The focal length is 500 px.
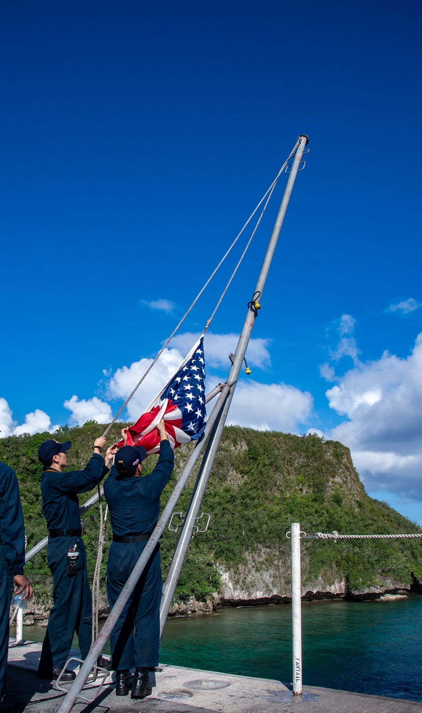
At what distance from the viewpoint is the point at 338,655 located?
9.91m

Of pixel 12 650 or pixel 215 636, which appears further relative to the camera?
pixel 215 636

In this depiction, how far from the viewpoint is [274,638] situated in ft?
38.6

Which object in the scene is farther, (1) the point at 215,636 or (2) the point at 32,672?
(1) the point at 215,636

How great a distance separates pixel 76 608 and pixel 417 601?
1966 centimetres

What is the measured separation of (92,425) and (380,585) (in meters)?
14.8

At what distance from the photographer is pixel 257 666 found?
8.66 meters

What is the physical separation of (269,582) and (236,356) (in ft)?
49.1

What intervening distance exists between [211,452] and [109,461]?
1.27 metres

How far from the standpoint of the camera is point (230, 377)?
5.94 m

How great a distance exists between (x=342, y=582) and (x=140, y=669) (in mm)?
18849

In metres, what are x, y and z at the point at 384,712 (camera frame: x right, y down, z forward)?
(1.14, 2.34, 3.30)

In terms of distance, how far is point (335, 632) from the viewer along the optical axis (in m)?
12.7

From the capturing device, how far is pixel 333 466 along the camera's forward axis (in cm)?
2923

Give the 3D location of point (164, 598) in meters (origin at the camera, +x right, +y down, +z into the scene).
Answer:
(-0.45, 2.34, 4.87)

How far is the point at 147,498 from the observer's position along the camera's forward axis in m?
4.05

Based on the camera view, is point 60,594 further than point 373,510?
No

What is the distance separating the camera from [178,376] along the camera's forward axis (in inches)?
234

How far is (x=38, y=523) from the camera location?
673 inches

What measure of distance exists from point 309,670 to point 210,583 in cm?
879

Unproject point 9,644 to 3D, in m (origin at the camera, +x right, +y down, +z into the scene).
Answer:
(-2.38, 3.41, 5.95)

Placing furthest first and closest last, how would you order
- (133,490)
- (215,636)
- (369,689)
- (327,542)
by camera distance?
(327,542) → (215,636) → (369,689) → (133,490)

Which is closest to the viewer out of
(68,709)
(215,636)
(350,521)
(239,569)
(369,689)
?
(68,709)
